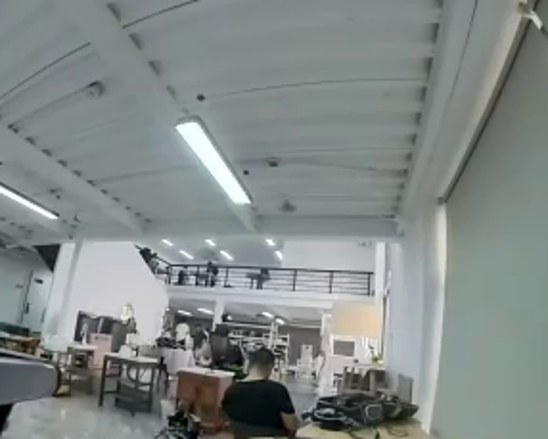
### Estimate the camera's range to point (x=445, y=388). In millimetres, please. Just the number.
1613

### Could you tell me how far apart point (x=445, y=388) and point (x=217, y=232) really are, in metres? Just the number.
3.263

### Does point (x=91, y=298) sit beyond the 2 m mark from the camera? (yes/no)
yes

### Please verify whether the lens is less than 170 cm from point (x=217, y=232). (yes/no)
no

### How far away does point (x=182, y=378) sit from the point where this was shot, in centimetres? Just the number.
306.1

